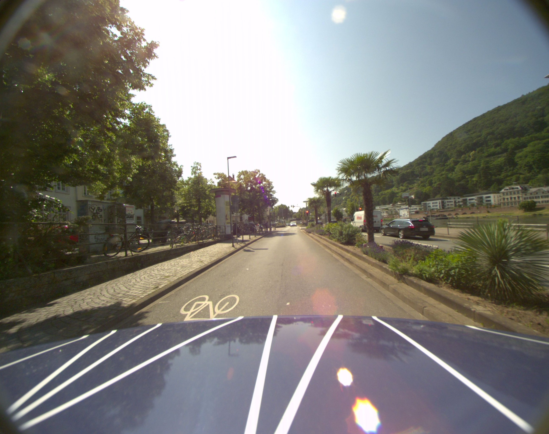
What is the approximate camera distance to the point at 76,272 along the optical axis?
4.85 meters

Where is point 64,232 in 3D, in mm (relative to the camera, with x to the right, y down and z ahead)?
(-4982, 310, 4559)

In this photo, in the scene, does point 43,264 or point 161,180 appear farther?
point 161,180

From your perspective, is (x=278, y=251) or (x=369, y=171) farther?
(x=278, y=251)

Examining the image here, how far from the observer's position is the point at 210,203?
25.8 m

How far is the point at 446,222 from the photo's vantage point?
19037 mm

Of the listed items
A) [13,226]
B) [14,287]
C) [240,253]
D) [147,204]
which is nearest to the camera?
[14,287]

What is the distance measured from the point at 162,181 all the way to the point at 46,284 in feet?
43.0

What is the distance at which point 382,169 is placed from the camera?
701 cm

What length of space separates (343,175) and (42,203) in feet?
30.2

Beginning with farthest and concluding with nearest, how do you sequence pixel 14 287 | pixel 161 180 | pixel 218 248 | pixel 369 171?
1. pixel 161 180
2. pixel 218 248
3. pixel 369 171
4. pixel 14 287

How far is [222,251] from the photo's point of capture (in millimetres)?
10041

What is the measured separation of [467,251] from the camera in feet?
10.7

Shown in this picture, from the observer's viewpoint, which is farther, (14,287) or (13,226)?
(13,226)

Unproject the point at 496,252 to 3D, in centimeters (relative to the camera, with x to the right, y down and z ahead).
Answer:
(354, 53, 308)

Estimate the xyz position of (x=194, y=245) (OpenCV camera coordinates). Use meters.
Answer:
(-4.79, 1.55, 11.43)

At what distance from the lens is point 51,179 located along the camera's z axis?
837 centimetres

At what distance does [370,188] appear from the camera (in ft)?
24.2

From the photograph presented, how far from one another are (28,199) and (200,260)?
492 centimetres

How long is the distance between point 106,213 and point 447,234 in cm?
2276

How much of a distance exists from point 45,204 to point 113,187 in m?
11.8

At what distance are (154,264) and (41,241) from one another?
317 cm

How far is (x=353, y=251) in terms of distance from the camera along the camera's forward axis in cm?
877
